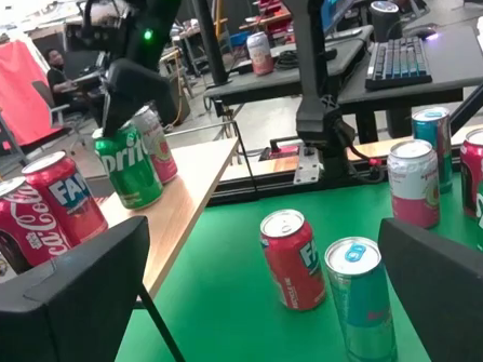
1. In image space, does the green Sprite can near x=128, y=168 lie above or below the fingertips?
The green Sprite can near x=128, y=168 appears above the fingertips in the frame.
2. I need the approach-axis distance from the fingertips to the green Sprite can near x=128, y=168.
Still 14.0 inches.
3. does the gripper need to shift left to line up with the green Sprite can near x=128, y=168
Yes.
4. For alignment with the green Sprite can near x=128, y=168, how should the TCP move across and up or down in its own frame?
Move the gripper 6.1 inches to the left and 4.1 inches down.
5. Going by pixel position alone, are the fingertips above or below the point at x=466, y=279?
The fingertips appear above the point at x=466, y=279 in the camera image.
